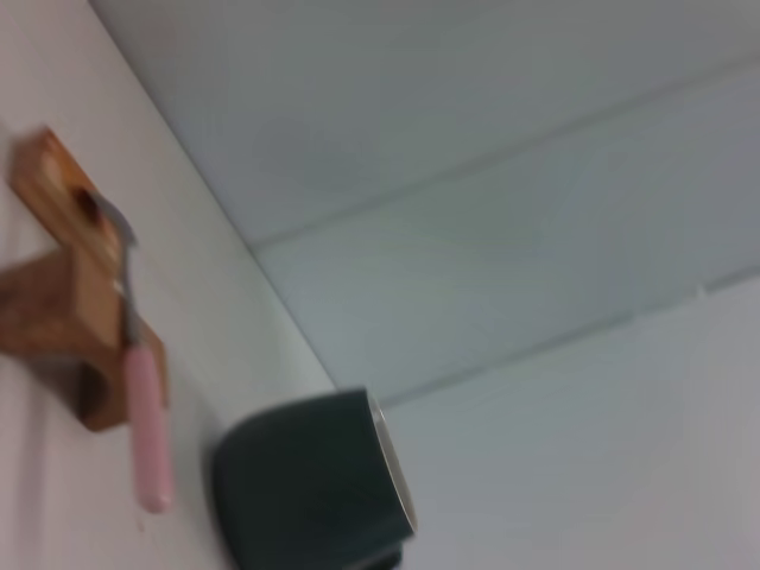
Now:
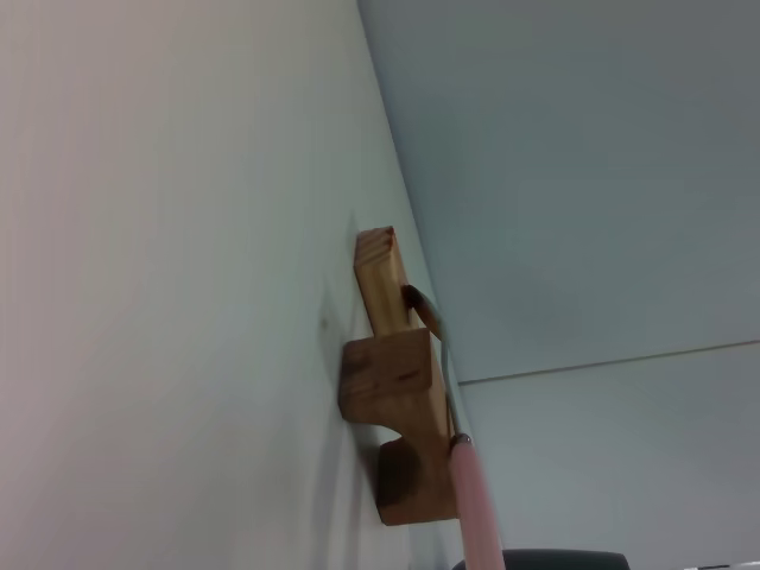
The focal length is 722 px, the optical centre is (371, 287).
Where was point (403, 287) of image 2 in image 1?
[74, 191]
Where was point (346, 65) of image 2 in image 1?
out of view
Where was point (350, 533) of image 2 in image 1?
[26, 461]
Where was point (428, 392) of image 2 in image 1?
[75, 312]
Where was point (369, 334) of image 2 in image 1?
[46, 244]
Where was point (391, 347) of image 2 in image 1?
[39, 270]
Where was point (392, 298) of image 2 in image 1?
[61, 204]
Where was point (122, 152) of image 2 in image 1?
out of view
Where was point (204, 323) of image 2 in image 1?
out of view
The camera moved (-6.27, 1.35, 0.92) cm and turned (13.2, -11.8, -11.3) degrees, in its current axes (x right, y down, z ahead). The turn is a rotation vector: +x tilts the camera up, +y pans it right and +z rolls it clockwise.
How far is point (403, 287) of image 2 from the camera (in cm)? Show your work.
In image 1: (74, 191)
Lens distortion: small
Without the rotation = (74, 191) rotated by (-13.2, 11.8, 11.3) degrees = (245, 320)
Disparity in x = 245 − 403 = -158 px
Pixels from centre = 245 − 371 = -126 px
Depth = (focal length × move right − pixels from centre × move ahead) / disparity = (722 × (-6.27) − (-126) × 0.92) / (-158) = (-4526.94 − (-115.92)) / (-158) = -4411.02 / (-158) = 27.9 cm
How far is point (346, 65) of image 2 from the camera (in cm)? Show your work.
In image 1: out of view, so can't triangulate
Estimated depth ≈ 35.8 cm
